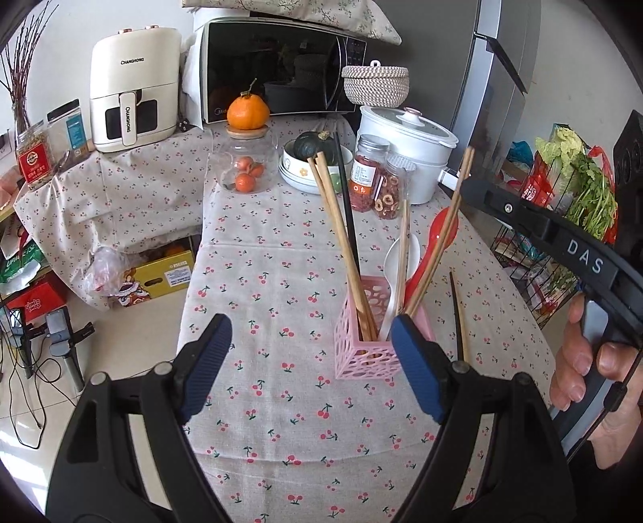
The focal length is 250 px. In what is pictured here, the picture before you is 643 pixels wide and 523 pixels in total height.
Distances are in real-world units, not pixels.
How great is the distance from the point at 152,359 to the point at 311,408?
49.8cm

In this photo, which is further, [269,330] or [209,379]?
[269,330]

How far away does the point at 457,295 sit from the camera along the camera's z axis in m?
0.35

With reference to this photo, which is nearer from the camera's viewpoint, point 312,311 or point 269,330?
point 269,330

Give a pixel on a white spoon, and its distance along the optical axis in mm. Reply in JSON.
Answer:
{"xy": [396, 262], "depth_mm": 220}

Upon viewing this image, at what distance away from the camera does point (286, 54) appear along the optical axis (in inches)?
17.34

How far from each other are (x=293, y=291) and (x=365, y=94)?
464 millimetres

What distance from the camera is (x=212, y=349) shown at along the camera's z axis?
89mm

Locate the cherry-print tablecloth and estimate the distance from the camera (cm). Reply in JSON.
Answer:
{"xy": [281, 282], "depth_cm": 34.0}

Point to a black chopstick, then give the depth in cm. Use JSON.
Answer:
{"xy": [349, 209], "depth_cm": 20.2}

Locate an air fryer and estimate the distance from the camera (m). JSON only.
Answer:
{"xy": [133, 89], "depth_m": 0.330}

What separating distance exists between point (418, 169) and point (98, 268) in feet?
2.39

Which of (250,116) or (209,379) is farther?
(250,116)

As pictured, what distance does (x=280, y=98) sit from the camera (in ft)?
1.72

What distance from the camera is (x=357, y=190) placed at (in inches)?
18.04

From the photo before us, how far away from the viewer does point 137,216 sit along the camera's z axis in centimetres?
48.2

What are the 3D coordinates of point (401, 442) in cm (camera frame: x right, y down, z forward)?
(9.8, 20.3, 19.4)

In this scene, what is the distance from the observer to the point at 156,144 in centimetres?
45.1

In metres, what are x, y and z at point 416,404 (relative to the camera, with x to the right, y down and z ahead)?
(0.123, 0.175, 0.228)

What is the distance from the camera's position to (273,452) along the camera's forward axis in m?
0.18

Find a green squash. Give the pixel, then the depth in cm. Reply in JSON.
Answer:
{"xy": [310, 145], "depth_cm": 46.3}

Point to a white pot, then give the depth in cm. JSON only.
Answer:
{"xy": [406, 149], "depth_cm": 42.3}

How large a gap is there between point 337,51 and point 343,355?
2.251 ft
